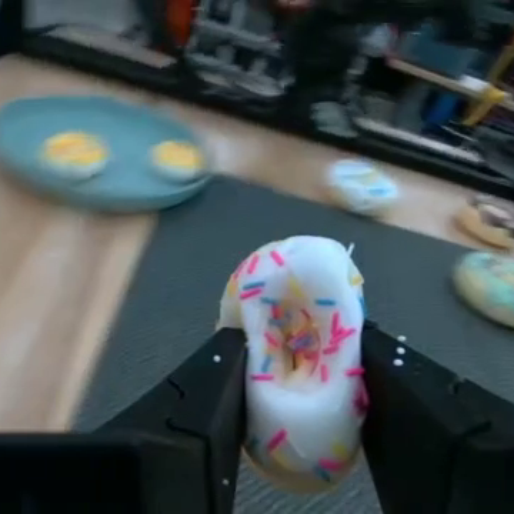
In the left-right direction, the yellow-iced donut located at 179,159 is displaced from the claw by 7.5 cm to the left.
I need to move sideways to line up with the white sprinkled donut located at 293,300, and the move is 0.2 cm to the left.
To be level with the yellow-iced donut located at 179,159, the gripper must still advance 31.6 cm.
